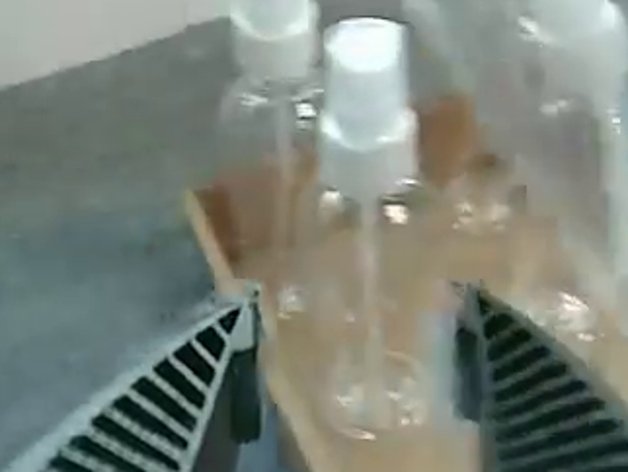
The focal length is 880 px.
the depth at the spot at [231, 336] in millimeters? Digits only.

121

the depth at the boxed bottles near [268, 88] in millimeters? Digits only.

253

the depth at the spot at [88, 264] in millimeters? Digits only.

352

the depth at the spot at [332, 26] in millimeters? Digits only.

464

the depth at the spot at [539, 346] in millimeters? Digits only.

112

